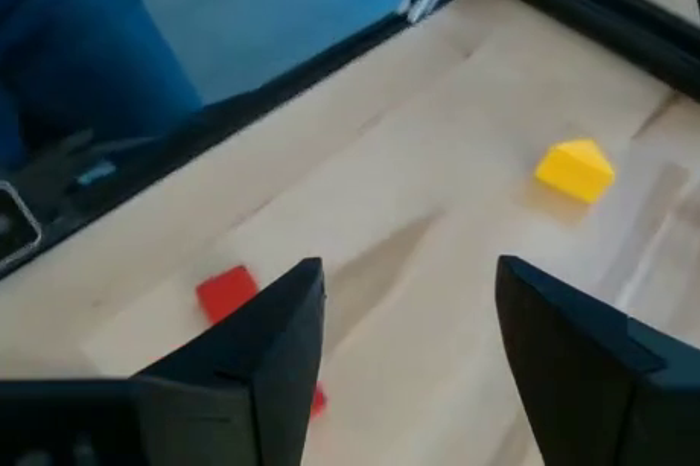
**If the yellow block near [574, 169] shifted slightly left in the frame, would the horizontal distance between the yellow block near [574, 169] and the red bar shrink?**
Yes

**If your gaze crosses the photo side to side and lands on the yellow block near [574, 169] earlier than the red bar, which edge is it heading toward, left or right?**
Left

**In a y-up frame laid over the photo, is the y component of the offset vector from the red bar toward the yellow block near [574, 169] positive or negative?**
Positive

